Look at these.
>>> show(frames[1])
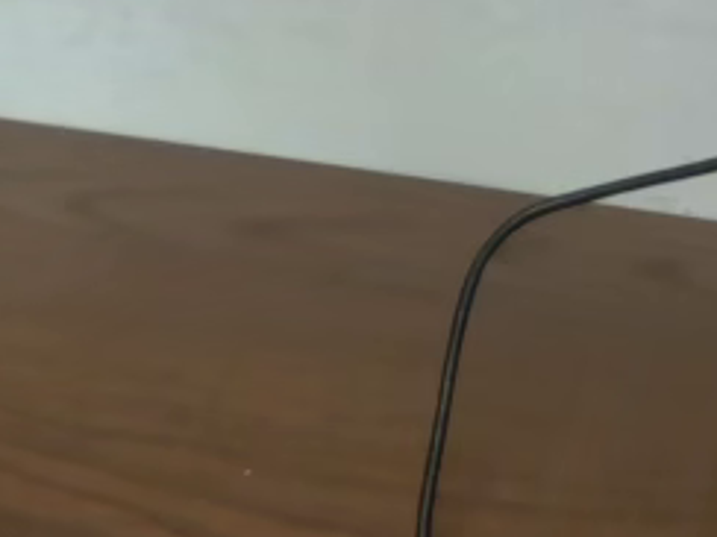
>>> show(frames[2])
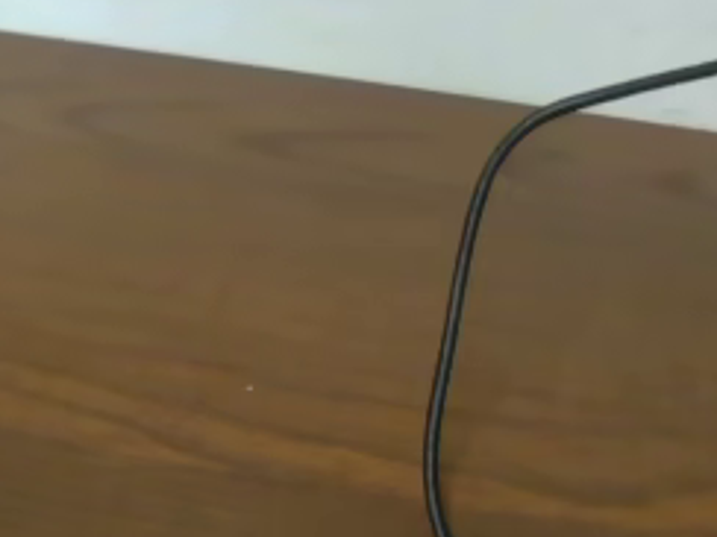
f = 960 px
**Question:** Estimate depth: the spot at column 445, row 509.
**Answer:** about 30.3 centimeters

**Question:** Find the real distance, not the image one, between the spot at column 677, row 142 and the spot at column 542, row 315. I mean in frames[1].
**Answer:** about 18.6 centimeters

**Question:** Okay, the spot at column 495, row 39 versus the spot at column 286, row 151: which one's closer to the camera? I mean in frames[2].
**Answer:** the spot at column 286, row 151

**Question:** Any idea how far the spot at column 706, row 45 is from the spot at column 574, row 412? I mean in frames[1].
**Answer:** about 27.0 centimeters

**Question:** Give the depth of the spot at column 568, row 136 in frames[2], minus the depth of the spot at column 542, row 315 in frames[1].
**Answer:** 7.7 centimeters

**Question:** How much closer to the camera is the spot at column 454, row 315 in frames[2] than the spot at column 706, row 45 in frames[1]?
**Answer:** 17.0 centimeters

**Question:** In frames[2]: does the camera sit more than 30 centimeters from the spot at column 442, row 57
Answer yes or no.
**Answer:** yes

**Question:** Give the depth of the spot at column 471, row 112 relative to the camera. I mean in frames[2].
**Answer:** about 56.4 centimeters

